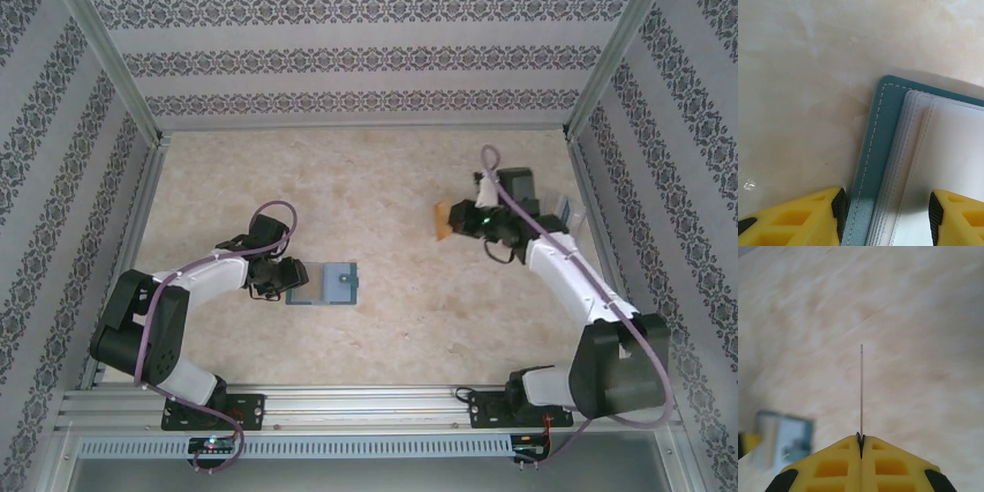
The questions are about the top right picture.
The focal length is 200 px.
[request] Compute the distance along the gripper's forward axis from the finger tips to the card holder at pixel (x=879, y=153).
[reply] ~5 millimetres.
